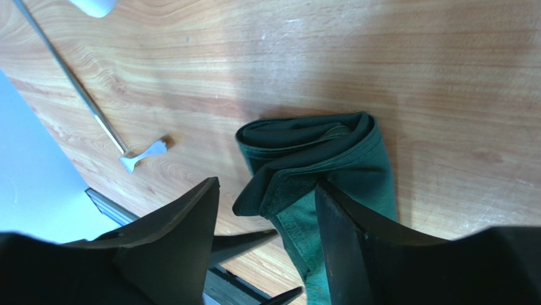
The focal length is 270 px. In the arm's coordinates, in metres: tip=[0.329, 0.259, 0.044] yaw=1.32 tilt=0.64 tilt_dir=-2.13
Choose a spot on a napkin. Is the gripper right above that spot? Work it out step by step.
Napkin: pixel (317, 152)
Where the gripper would land: (265, 183)
Offset right in the picture ~ 0.023 m
Offset up in the picture ~ 0.027 m
Picture right, in the arm's axes = (cos(yaw), sin(yaw)) = (cos(1.32), sin(1.32)) = (0.248, 0.969)
Picture up, in the arm's axes = (-sin(yaw), cos(yaw)) = (-0.969, 0.248)
Move = offset right * picture right + offset up * picture up = 0.023 * (0.248, 0.969) + 0.027 * (-0.969, 0.248) = (-0.020, 0.029) m
Goal = tip + move = (0.329, 0.259) + (-0.020, 0.029) = (0.309, 0.288) m
Distance to move = sqrt((-0.020)**2 + 0.029**2) = 0.035 m
Lined up (within 0.02 m)? 0.035 >= 0.02, so no
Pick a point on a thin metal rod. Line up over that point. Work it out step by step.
Thin metal rod: pixel (78, 87)
Where the gripper would land: (265, 183)
Offset right in the picture ~ -0.279 m
Offset up in the picture ~ -0.032 m (as if seen from straight overhead; perspective puts the point's pixel above the landing spot)
Picture right, in the arm's axes = (cos(yaw), sin(yaw)) = (cos(1.32), sin(1.32)) = (0.248, 0.969)
Picture up, in the arm's axes = (-sin(yaw), cos(yaw)) = (-0.969, 0.248)
Move = offset right * picture right + offset up * picture up = -0.279 * (0.248, 0.969) + (-0.032) * (-0.969, 0.248) = (-0.038, -0.278) m
Goal = tip + move = (0.329, 0.259) + (-0.038, -0.278) = (0.291, -0.019) m
Distance to move = sqrt((-0.038)**2 + (-0.278)**2) = 0.281 m
Lined up before moving (within 0.02 m)? 0.281 >= 0.02, so no
